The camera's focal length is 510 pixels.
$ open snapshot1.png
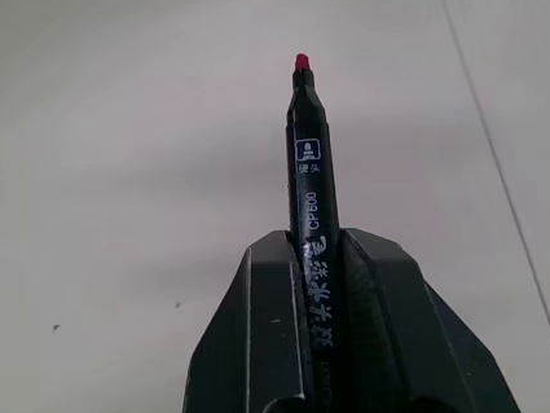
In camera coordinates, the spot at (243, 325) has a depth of 2.6 in.
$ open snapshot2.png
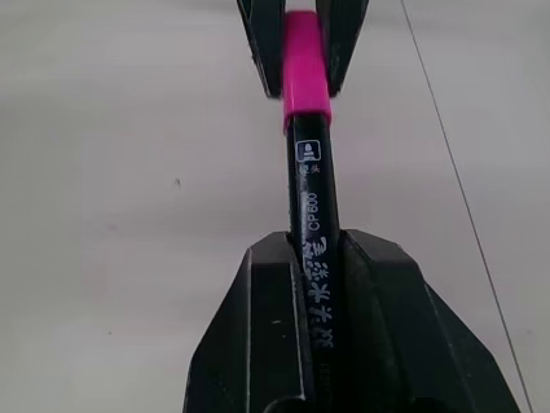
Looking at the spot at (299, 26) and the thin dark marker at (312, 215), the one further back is the spot at (299, 26).
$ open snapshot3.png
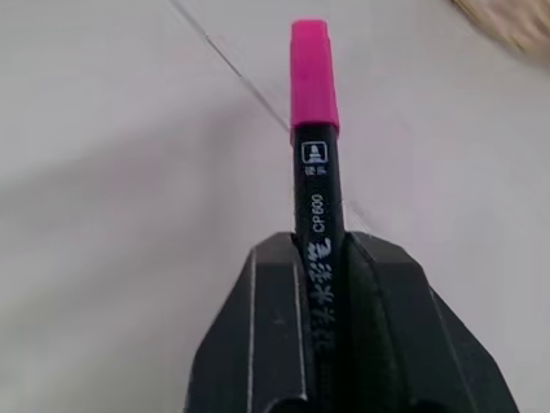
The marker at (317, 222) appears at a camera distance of 3.7 in.
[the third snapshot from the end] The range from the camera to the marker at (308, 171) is 3.9 in.
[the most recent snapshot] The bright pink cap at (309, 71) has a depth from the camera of 4.6 in.
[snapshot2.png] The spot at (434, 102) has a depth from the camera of 11.5 in.
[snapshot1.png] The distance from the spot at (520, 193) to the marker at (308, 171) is 8.2 in.
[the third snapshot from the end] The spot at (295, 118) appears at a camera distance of 4.2 in.
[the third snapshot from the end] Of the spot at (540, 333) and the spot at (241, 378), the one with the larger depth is the spot at (540, 333).
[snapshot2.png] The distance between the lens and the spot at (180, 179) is 9.3 in.
